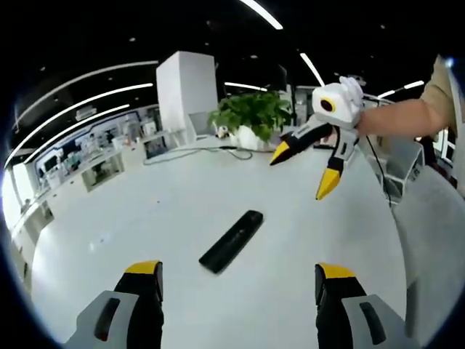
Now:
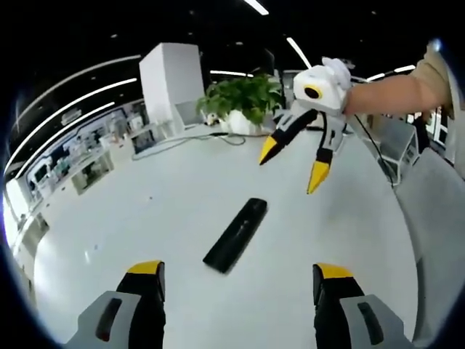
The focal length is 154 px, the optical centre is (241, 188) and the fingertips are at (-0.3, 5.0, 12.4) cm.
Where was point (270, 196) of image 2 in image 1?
[269, 208]
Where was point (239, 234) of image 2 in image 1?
[234, 241]
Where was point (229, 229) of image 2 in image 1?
[226, 235]
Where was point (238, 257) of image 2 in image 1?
[231, 260]
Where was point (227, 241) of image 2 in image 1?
[223, 246]
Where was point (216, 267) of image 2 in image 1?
[210, 268]
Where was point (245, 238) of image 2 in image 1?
[240, 245]
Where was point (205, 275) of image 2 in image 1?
[200, 275]
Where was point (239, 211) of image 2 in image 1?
[238, 220]
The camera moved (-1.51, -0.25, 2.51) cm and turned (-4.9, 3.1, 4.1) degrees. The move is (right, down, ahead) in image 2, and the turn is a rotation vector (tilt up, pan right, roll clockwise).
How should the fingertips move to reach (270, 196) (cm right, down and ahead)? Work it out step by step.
Match in image 1: (269, 208)
Lens distortion: small
Corrected for the turn = (269, 208) rotated by (4.9, -3.1, -4.1) degrees = (261, 193)
Parallax in x = 261 - 270 = -9 px, too small to triangulate
Depth by eye: about 30.0 cm
Right of the camera: about 5.8 cm
Down from the camera: about 1.7 cm
From the fingertips = (right, down, depth) - fingertips = (5.8, 1.7, 30.0) - (-0.3, 5.0, 12.4) = (6.1, -3.3, 17.6) cm
Between the fingers? no
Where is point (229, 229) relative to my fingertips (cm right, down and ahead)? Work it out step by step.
Match in image 1: (226, 235)
Lens distortion: small
Corrected for the turn = (226, 235) rotated by (4.9, -3.1, -4.1) degrees = (221, 222)
Parallax in x = 221 - 229 = -8 px, too small to triangulate
Depth by eye: about 23.0 cm
Right of the camera: about -1.8 cm
Down from the camera: about 6.3 cm
From the fingertips = (right, down, depth) - fingertips = (-1.8, 6.3, 23.0) - (-0.3, 5.0, 12.4) = (-1.5, 1.3, 10.6) cm
Between the fingers? no
